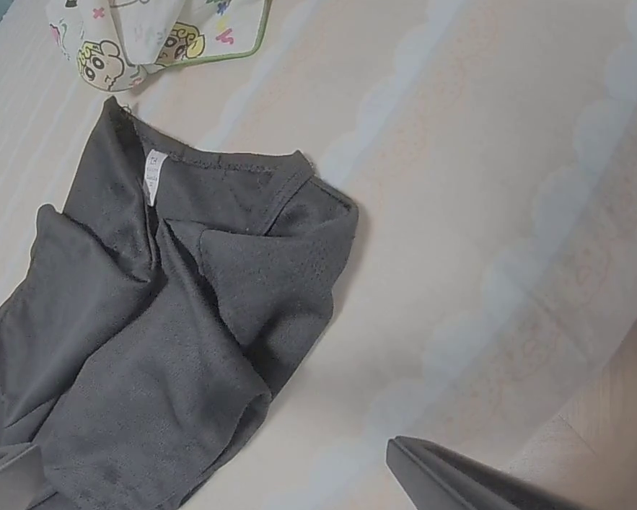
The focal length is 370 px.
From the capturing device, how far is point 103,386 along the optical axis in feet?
0.497

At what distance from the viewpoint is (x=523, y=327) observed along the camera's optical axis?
0.379 feet

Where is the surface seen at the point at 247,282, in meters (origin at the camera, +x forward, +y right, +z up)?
(0.135, -0.026, -0.010)

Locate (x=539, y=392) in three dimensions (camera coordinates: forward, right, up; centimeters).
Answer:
(11.4, 7.3, -4.2)

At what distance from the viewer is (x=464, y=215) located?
0.127m

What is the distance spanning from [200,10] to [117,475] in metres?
0.255

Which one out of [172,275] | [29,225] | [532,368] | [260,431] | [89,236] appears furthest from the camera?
[29,225]

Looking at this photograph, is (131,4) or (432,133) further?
(131,4)

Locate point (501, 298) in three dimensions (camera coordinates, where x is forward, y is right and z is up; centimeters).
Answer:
(11.8, 5.8, -1.3)

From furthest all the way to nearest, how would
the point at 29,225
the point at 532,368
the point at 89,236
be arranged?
1. the point at 29,225
2. the point at 89,236
3. the point at 532,368

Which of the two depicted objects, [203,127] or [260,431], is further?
[203,127]

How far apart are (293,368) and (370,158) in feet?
0.275

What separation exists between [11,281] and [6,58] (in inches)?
23.52

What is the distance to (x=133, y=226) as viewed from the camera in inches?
7.05

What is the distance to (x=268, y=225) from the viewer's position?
0.480 ft

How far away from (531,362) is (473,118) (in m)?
0.083

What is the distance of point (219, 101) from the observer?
19.4 cm

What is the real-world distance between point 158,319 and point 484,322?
129mm

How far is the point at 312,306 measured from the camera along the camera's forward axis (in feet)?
0.436

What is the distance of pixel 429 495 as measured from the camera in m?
0.076

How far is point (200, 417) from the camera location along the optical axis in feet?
0.427

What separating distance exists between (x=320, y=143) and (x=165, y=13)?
123 millimetres

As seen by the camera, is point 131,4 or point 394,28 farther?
point 131,4
